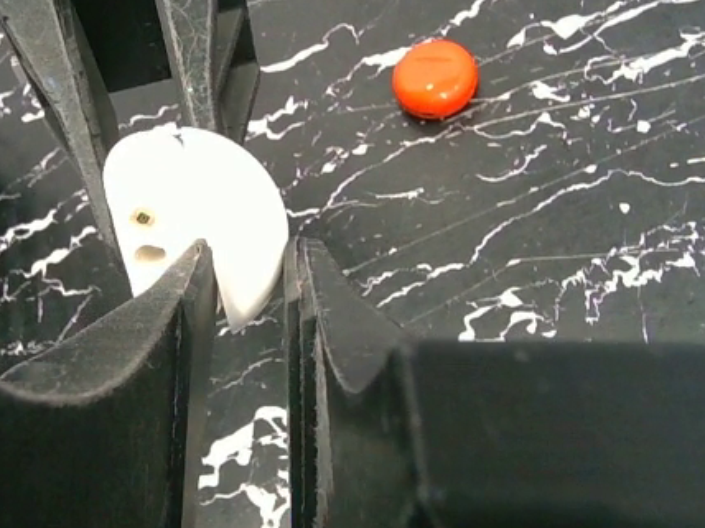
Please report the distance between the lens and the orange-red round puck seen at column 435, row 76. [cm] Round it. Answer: Approximately 37cm.
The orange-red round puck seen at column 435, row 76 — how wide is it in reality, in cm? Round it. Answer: I'd say 5cm.
